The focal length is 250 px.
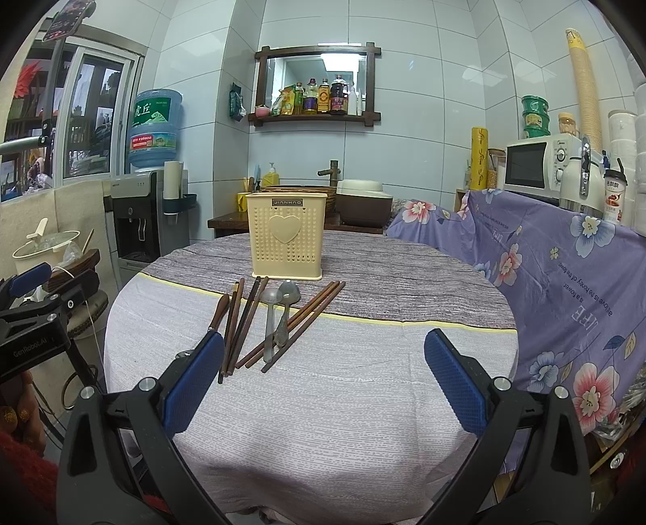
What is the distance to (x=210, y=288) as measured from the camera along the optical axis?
403mm

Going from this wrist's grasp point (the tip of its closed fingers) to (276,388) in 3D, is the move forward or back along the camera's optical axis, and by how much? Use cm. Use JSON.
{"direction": "forward", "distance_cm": 8.1}

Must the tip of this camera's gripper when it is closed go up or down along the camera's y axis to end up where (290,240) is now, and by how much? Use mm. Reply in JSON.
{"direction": "up", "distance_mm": 71}

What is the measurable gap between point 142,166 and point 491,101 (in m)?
1.933

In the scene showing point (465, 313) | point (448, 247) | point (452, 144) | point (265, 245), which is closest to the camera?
point (465, 313)

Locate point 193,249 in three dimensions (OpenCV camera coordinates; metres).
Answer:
(-0.345, -0.029, 0.594)

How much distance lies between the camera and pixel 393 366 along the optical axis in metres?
0.238

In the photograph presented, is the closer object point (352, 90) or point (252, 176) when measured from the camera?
point (352, 90)

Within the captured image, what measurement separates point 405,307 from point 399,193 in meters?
1.145

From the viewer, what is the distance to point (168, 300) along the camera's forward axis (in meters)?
0.351

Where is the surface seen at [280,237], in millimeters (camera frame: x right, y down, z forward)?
(-76, -41, 430)

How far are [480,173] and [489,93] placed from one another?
60.5 centimetres

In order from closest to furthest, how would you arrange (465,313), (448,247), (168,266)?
1. (465,313)
2. (168,266)
3. (448,247)

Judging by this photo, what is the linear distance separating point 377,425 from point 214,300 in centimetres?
30.3

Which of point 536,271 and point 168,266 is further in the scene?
point 536,271

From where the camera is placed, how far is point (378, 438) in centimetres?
15.4

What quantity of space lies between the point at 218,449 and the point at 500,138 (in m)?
1.602

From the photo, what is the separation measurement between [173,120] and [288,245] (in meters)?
1.006

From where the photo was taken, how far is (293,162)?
4.536ft

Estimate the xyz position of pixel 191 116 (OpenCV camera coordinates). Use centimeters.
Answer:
(-66.4, -73.0, 96.7)

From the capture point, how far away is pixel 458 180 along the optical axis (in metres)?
1.282

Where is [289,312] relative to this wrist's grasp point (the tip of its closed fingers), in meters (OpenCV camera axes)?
(-0.050, 0.037, 0.217)

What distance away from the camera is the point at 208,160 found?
103.7 cm

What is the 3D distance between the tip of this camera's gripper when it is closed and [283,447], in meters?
0.110

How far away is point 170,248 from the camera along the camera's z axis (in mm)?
1017

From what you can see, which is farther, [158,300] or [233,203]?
[233,203]

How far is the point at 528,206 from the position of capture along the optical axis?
2.056ft
